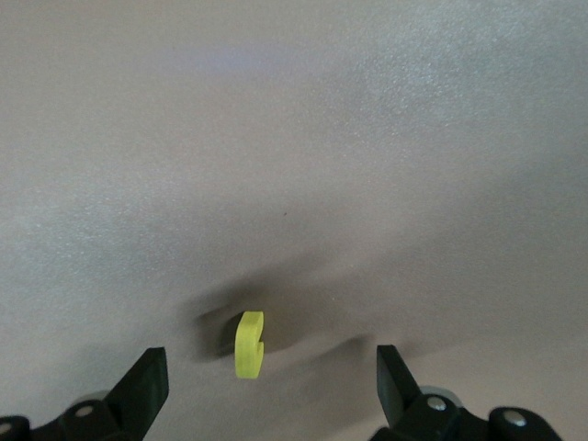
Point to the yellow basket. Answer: Not in view.
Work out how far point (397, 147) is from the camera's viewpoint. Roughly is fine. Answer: Approx. 6in.
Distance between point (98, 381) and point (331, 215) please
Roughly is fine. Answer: Approx. 5in.
